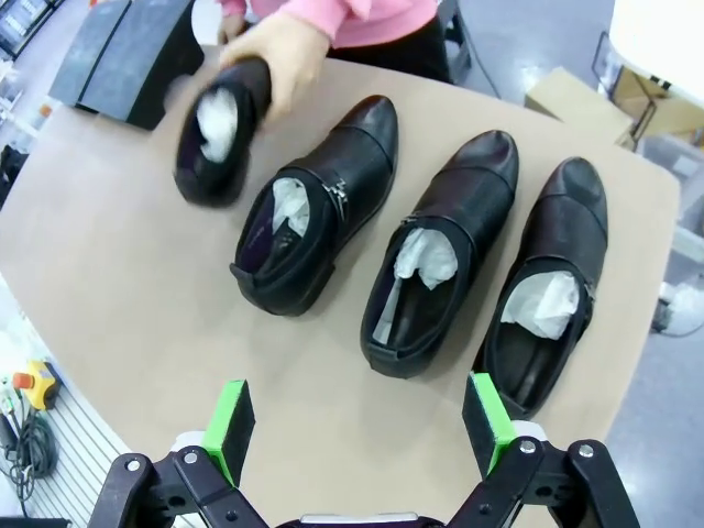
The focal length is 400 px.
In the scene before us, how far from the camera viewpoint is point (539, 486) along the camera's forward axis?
84 millimetres

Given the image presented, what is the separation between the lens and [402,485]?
1.108 feet

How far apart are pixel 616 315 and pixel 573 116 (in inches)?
40.85

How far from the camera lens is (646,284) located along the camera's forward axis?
326 mm

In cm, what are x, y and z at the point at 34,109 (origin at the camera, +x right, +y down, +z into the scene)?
(-269.7, -138.3, 240.7)

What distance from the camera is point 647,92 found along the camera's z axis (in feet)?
2.961

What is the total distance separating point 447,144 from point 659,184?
0.835 feet

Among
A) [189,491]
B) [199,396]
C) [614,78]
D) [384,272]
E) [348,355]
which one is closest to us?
[189,491]

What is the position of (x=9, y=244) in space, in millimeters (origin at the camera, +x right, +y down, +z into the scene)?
(-750, -61, 640)

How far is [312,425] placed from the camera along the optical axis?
37.7 cm

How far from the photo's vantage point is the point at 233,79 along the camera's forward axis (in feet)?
0.967

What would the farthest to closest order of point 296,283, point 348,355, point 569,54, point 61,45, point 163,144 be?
point 61,45, point 569,54, point 163,144, point 348,355, point 296,283

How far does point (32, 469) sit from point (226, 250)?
71.1 centimetres

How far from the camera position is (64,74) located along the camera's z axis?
25.42 inches

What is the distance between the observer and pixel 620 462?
942 mm

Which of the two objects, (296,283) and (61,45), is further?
(61,45)

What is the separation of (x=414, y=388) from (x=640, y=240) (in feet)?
0.922

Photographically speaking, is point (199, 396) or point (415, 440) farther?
point (199, 396)

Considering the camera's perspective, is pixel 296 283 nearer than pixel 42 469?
Yes

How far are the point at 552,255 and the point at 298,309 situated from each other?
0.243 m

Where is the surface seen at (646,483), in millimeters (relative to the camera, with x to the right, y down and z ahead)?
(931, 669, 889)

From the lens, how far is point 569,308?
0.271 meters

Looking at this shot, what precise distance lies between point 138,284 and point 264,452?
0.284 meters
